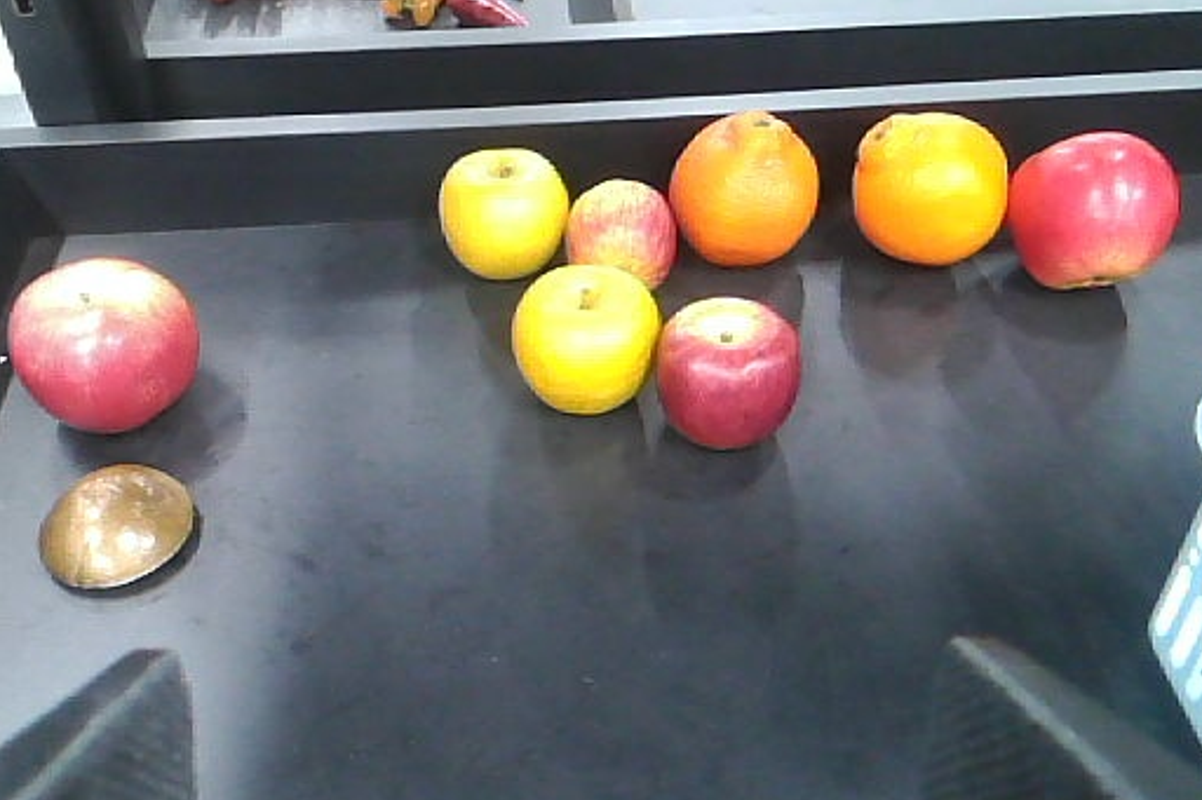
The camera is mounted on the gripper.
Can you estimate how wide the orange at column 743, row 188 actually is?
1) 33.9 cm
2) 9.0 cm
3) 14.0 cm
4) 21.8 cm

2

